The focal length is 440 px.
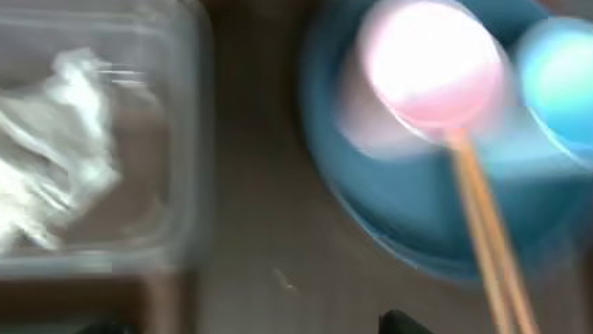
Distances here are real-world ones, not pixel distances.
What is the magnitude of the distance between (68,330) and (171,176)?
0.362 feet

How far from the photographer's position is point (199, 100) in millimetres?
294

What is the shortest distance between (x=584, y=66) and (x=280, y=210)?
19.8 centimetres

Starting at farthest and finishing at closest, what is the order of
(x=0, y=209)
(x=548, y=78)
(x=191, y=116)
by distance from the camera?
(x=548, y=78)
(x=0, y=209)
(x=191, y=116)

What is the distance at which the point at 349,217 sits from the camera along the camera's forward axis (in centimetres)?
30.4

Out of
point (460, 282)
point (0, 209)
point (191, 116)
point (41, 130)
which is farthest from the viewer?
point (460, 282)

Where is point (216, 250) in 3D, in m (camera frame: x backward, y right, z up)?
(-0.277, -0.051, -0.053)

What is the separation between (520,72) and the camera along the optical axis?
0.830ft

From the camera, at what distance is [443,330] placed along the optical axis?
305 millimetres

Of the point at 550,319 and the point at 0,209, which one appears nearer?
the point at 0,209

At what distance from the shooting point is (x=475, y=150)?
31.2 cm

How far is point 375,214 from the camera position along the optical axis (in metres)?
0.30

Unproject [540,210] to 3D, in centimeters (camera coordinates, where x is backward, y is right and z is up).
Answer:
(-30.0, 15.5, -2.8)

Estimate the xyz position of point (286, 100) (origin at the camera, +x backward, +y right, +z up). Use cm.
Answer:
(-31.0, -0.8, 4.6)

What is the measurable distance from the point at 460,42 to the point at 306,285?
16.9 cm

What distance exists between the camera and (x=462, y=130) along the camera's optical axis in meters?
0.24

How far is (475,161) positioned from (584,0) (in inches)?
7.10

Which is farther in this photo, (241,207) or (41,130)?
(241,207)

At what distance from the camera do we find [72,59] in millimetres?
252

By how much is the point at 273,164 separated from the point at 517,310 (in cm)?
16.4

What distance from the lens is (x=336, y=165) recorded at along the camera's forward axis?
0.30 metres

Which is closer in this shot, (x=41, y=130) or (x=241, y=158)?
(x=41, y=130)
